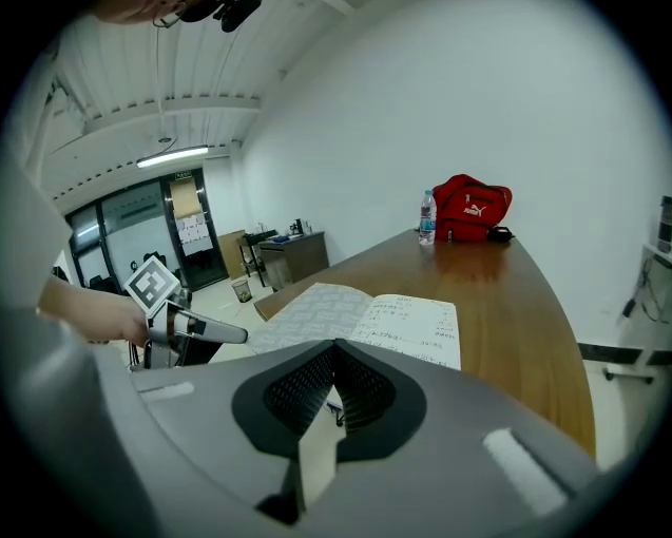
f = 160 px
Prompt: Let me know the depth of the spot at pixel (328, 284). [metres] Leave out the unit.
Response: 0.394

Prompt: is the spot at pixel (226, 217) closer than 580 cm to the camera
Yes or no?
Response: yes

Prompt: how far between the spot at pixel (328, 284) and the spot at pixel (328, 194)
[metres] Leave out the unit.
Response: 1.199

